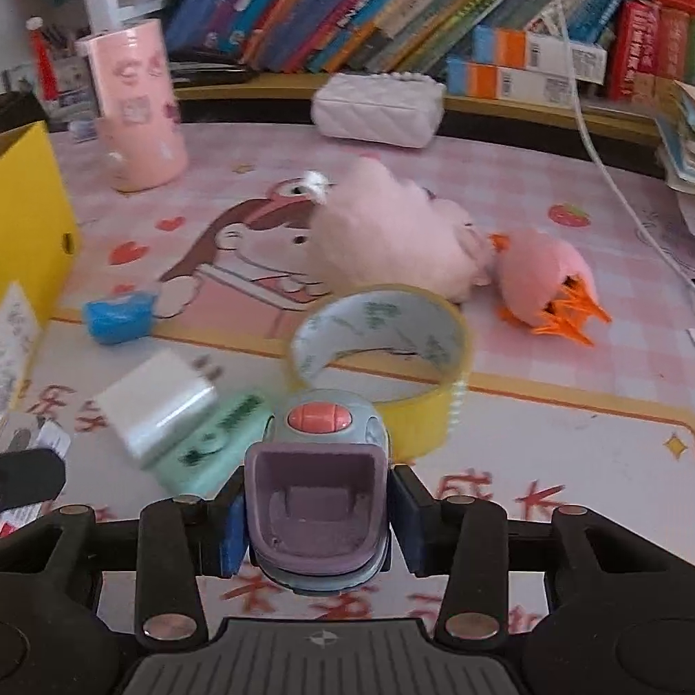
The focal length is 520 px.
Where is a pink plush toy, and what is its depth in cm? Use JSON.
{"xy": [378, 228], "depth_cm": 26.9}
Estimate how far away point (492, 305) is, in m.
0.309
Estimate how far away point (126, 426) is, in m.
0.228
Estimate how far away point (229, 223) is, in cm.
40.2
